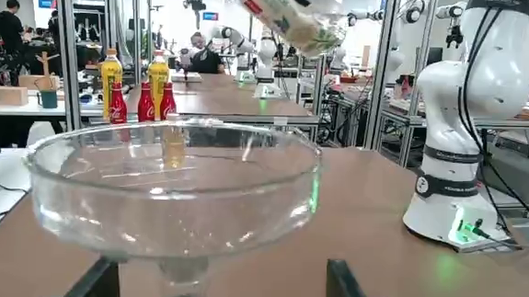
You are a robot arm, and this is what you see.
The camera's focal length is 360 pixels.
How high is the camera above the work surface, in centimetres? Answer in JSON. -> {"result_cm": 41.0}
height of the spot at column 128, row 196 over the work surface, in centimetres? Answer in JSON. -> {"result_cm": 36.2}
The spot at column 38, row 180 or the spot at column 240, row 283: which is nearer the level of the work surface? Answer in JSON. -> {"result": "spot at column 240, row 283"}
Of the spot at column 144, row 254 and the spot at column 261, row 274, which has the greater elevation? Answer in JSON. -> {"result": "spot at column 144, row 254"}
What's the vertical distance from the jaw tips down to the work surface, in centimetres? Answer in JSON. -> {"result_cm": 31.5}
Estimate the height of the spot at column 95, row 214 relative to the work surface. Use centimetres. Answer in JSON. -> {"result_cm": 35.4}
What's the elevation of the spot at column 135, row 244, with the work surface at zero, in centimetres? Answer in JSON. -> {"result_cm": 34.6}
